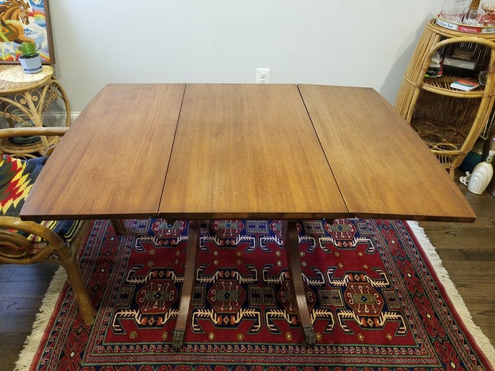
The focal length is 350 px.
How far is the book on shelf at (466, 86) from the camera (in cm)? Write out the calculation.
Edges: (451, 83), (476, 88)
Physical span: about 15.2 cm
Span in pixels = sqrt((476 - 451)^2 + (88 - 83)^2) = 25 px
Distance = focal length * physical span / span in pixels = 350 * 15.2 / 25 = 212.8 cm
